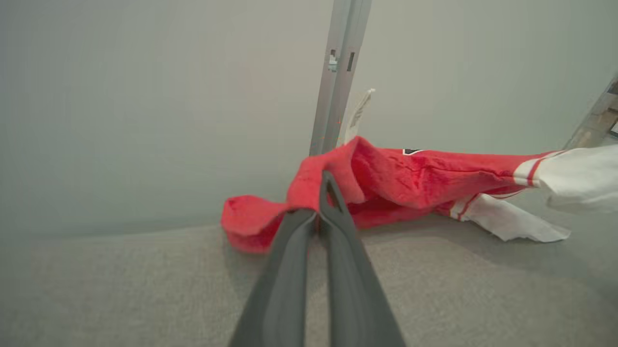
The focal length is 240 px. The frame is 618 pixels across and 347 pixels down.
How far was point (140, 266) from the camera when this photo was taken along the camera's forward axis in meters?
0.157

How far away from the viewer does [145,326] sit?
12.2cm

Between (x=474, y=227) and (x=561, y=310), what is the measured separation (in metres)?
0.094

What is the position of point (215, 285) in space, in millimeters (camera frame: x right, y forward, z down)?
(-59, 151, 74)

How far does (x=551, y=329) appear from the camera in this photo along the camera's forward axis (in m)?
0.158

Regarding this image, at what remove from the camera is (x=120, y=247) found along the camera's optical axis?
0.568ft

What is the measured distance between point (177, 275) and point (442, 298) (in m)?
0.183

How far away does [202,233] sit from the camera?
0.198 metres

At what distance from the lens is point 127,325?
121 mm

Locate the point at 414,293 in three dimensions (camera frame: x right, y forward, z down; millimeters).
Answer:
(76, 168, 89)

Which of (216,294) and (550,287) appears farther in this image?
(550,287)

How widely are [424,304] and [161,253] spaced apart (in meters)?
0.189

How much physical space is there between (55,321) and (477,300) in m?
0.264

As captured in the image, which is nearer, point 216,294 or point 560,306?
point 216,294

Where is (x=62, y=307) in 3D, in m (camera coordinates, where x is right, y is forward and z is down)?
(-0.136, 0.123, 0.076)

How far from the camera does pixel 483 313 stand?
6.39 inches

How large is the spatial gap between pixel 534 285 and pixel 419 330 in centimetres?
13.4

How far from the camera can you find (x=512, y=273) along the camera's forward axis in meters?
0.201

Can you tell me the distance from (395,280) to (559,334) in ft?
0.398

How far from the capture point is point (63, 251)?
6.42 inches
